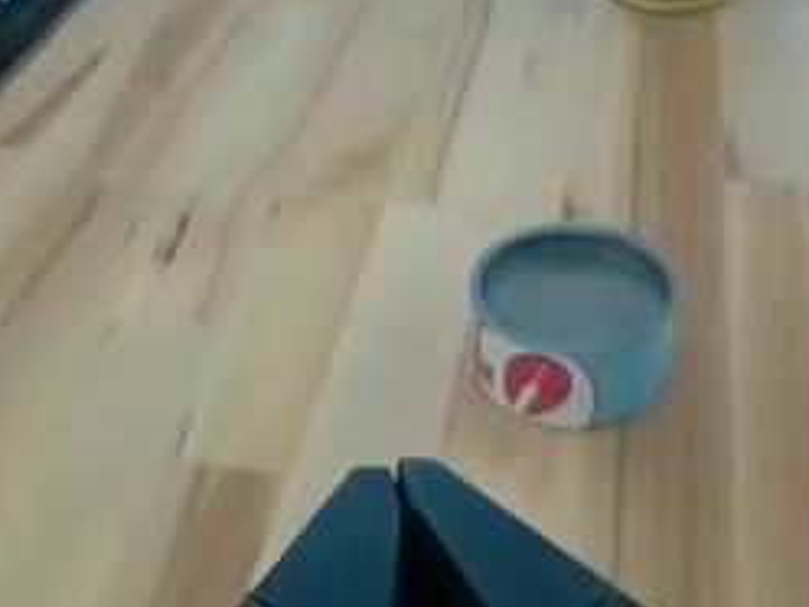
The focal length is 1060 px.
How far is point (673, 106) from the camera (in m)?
0.47
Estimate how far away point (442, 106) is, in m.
0.49
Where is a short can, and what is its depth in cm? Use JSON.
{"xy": [575, 331], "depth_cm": 33.4}
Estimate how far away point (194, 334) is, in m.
0.39
